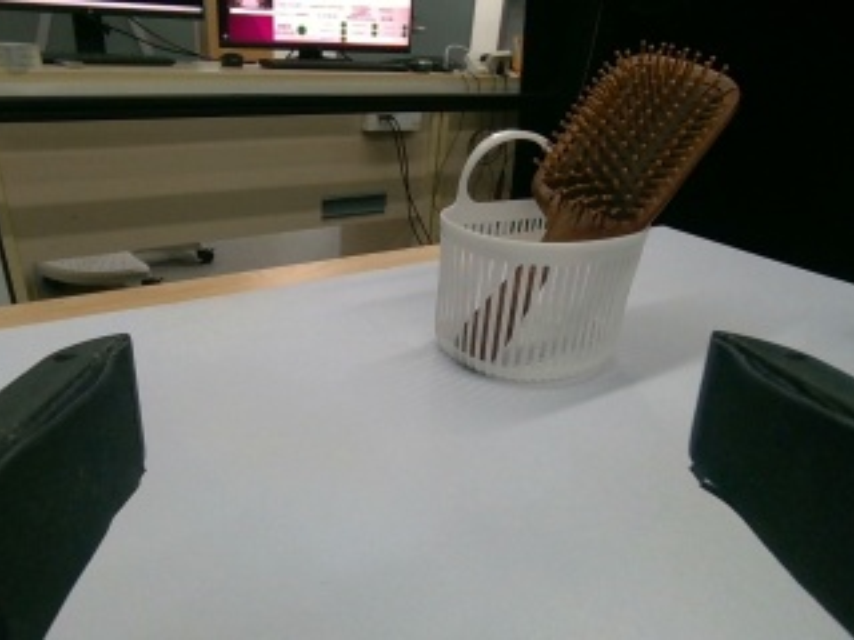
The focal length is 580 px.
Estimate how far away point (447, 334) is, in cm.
38.3
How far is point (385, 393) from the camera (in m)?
0.349
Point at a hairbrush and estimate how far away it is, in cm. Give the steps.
Location: (644, 124)
Endpoints: (573, 107), (679, 187)
Span in pixels = sqrt((679 - 573)**2 + (187 - 107)**2) = 133 px
Actual span ~ 8.4 cm
Depth = focal length * actual span / span in pixels = 580 * 8.4 / 133 = 36.6 cm
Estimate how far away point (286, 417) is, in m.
0.322
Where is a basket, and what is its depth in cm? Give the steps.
Location: (529, 305)
Endpoints: (441, 233), (628, 287)
Span in pixels = sqrt((628 - 441)**2 + (287 - 233)**2) = 195 px
Actual span ~ 11.9 cm
Depth = focal length * actual span / span in pixels = 580 * 11.9 / 195 = 35.4 cm
